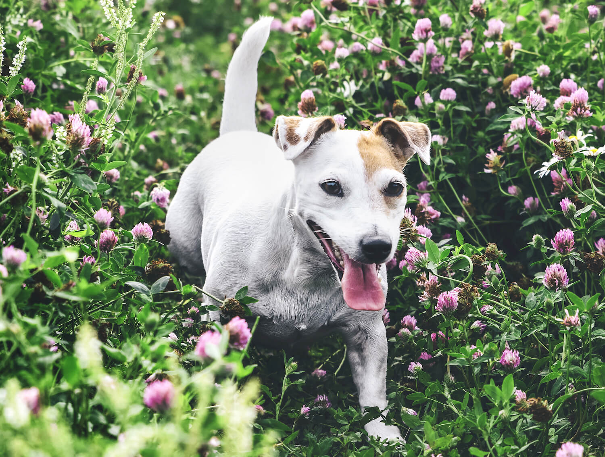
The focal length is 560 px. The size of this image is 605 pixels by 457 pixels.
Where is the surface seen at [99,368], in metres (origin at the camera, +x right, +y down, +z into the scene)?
(-0.49, 0.34, 1.36)

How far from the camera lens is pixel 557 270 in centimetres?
233

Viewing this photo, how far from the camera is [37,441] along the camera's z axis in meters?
1.20

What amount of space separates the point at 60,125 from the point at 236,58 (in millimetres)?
1140

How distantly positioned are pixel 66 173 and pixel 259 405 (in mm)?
1309

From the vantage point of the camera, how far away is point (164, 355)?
1.68 meters

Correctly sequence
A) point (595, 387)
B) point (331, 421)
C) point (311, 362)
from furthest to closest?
point (311, 362) > point (331, 421) > point (595, 387)

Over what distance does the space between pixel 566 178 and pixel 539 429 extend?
1471mm

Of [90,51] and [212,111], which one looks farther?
[212,111]

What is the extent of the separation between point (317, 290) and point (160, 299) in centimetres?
93

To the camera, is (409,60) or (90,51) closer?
(90,51)

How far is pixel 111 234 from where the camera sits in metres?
2.36

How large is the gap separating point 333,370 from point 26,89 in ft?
7.24

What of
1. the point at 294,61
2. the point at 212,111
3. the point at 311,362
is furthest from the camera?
the point at 212,111

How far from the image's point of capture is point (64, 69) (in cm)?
374

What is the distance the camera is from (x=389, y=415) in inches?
93.4

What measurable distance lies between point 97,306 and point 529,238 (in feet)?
7.56

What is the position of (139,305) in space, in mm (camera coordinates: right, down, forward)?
(-662, 311, 2268)

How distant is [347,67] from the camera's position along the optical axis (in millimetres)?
3885

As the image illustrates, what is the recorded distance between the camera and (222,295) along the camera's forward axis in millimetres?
2578

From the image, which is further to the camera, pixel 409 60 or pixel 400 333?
pixel 409 60

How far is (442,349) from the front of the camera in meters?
2.38

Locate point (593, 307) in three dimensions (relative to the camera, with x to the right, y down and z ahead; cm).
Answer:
(113, 31, 217)
